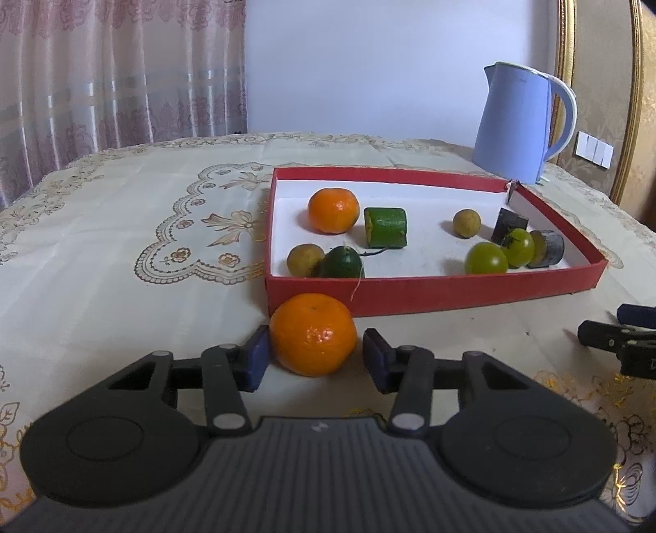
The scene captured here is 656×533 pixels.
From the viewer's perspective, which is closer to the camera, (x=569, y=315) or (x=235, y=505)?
(x=235, y=505)

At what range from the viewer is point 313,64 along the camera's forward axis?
1.03 meters

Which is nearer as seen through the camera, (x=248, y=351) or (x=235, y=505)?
(x=235, y=505)

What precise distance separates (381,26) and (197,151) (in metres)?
0.89

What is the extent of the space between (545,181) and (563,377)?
56.9cm

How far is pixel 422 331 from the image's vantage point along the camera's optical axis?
0.580 ft

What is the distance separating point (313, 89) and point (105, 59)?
2.624ft

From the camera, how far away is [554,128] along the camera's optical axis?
0.72 metres

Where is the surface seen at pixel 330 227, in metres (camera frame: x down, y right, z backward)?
(-0.027, 0.009, -0.253)

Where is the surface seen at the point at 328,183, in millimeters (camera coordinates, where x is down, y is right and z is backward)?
(-83, 9, -322)

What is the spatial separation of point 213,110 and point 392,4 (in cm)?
82.5

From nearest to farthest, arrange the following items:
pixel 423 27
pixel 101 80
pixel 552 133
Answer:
pixel 101 80 < pixel 552 133 < pixel 423 27

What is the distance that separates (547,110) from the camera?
0.41m

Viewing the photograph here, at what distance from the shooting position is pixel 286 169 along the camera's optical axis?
12.23 inches

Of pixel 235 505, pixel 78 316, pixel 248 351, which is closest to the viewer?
pixel 235 505

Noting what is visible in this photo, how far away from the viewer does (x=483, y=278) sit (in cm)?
17.0

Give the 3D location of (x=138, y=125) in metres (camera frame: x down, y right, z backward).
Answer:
(-0.426, -0.571, -0.772)

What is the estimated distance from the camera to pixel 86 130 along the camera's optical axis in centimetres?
59.7

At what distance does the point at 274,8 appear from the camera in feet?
3.01

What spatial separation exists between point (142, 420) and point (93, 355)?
131 millimetres

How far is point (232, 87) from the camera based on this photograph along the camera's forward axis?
113.7cm

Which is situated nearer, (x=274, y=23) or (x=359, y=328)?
(x=359, y=328)

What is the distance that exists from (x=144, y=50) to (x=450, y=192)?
940mm
